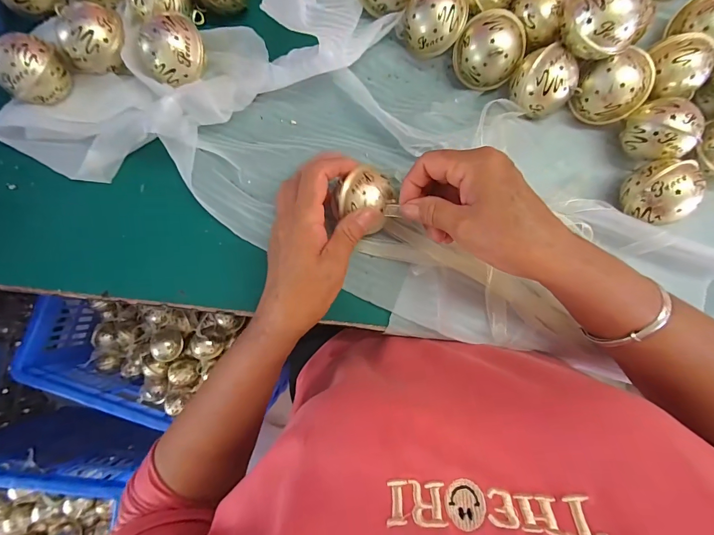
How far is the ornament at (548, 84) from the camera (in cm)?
31.2
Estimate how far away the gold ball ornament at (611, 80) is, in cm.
31.4
